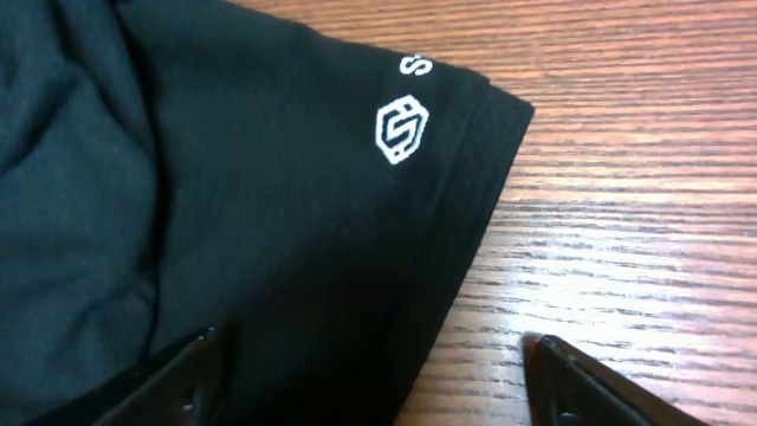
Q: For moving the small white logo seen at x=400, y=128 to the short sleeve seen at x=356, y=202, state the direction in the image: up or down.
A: Down.
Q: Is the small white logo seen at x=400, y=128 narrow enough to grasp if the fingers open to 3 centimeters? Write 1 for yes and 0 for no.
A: 1
